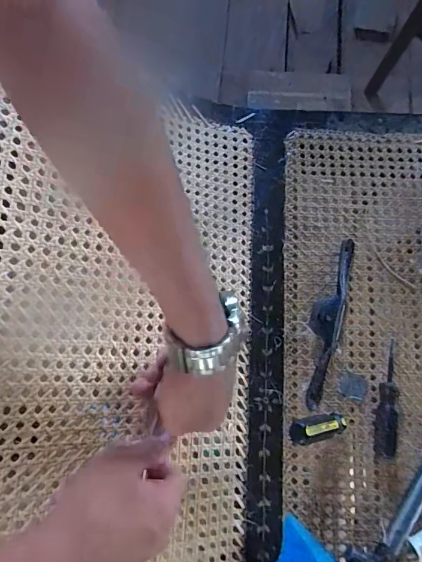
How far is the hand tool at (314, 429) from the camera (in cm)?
38.6
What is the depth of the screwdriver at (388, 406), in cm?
41.6
